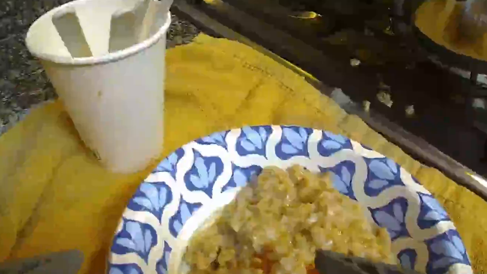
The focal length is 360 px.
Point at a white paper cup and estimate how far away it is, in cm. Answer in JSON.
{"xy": [111, 93], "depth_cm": 20.5}
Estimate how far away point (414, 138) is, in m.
0.28
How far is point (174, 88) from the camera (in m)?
0.33
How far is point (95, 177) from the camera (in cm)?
26.1
